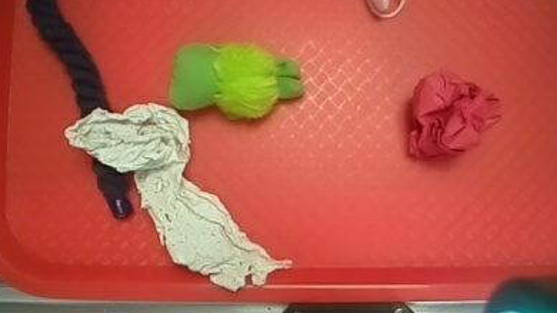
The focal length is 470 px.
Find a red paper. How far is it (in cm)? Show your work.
Location: (450, 115)
Opposite edges: (411, 114), (499, 120)
Size in the image = √((499 - 411)² + (120 - 114)²) = 88 px
Actual size ≈ 4.8 cm
Depth = focal length × actual size / size in the image = 470 × 4.8 / 88 = 25.6 cm
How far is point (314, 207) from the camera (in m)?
0.289
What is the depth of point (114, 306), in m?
0.288
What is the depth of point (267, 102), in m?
0.269
